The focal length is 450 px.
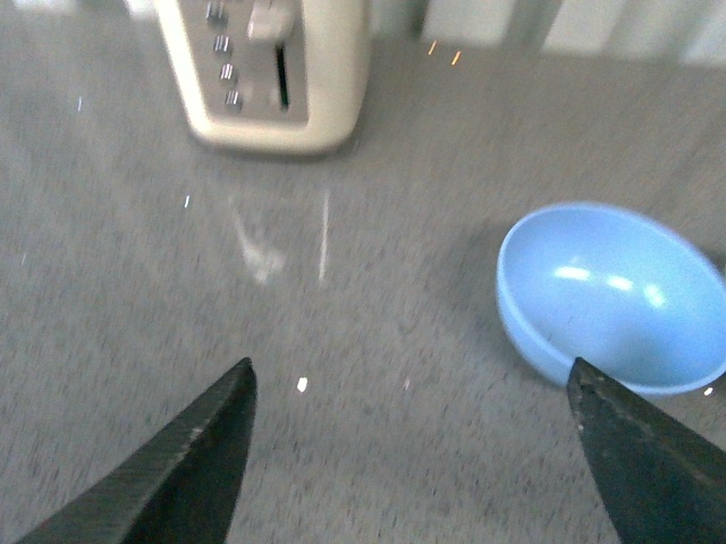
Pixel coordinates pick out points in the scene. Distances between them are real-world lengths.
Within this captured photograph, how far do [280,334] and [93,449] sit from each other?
0.411ft

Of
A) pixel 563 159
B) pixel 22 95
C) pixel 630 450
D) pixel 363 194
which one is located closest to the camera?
pixel 630 450

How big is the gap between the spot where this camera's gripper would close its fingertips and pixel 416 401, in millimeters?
186

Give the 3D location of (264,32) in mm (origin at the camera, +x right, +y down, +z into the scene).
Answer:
(-67, -169, 308)

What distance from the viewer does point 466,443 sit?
0.262 m

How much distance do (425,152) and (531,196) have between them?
11.5 cm

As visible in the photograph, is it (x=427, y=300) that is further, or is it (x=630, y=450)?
(x=427, y=300)

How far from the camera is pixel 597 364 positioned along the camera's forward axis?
0.295m

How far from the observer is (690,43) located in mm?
552

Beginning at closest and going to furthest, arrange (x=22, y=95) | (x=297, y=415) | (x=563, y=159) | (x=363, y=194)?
(x=297, y=415) < (x=363, y=194) < (x=563, y=159) < (x=22, y=95)

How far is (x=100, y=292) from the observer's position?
0.326 m

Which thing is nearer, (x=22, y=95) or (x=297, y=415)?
(x=297, y=415)

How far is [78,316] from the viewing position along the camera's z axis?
1.024 feet

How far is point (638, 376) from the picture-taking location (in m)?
0.278

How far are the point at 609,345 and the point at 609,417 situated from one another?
0.253 metres

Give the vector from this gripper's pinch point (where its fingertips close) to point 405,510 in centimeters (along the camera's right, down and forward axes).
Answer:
(1.4, 10.1, 13.5)

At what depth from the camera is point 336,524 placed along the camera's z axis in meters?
0.232

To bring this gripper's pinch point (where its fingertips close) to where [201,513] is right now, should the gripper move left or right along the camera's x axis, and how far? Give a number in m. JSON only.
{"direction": "left", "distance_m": 0.036}

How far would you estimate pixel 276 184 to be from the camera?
41.8cm

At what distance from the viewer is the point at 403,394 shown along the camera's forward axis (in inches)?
11.08

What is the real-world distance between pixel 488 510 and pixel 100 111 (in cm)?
53.7

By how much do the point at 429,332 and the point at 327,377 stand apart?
0.255 ft

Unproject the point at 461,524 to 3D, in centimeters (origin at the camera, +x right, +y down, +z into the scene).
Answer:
(5.1, 12.8, 23.4)

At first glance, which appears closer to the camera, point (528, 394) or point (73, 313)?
point (528, 394)

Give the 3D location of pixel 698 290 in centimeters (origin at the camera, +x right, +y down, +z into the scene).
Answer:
(20.9, 0.7, 27.9)

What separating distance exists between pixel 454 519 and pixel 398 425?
5.7 centimetres

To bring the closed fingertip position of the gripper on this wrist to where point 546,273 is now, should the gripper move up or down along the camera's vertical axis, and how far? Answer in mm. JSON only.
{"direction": "up", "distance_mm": 25}
